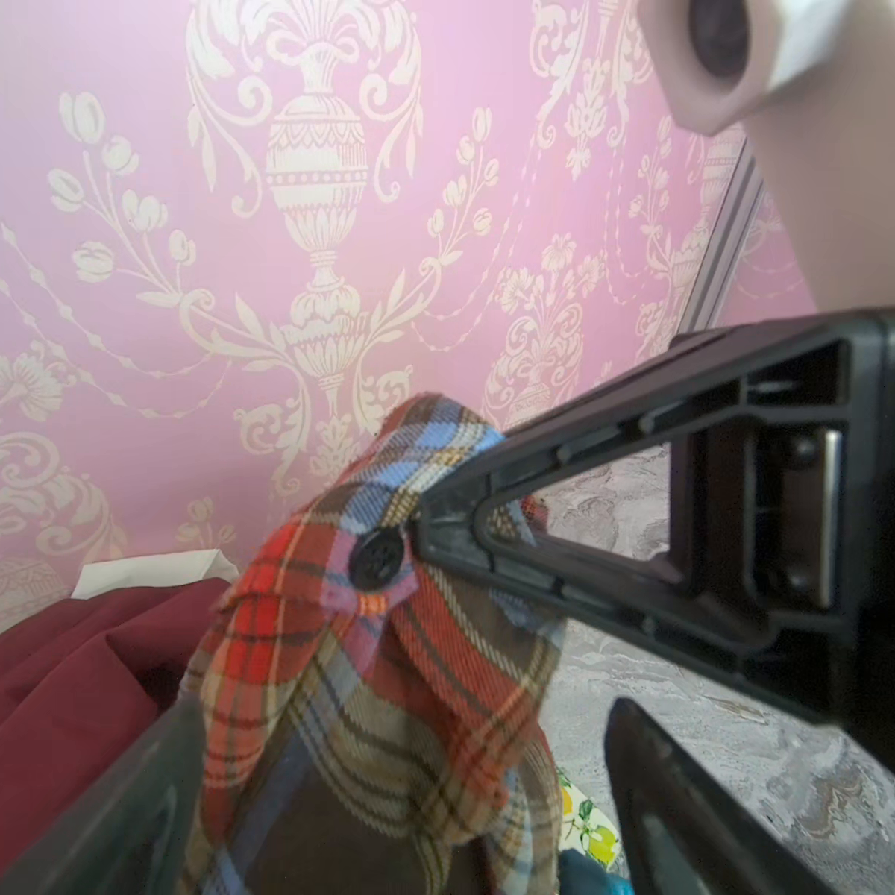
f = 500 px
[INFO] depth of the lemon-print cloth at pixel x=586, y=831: 13.9 inches
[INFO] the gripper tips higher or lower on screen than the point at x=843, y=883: higher
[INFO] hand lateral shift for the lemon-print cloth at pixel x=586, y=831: right: 5.1 inches
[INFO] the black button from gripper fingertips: 1.2 inches
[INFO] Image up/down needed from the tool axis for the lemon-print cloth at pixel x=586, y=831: down
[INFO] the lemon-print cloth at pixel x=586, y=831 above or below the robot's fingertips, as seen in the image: below
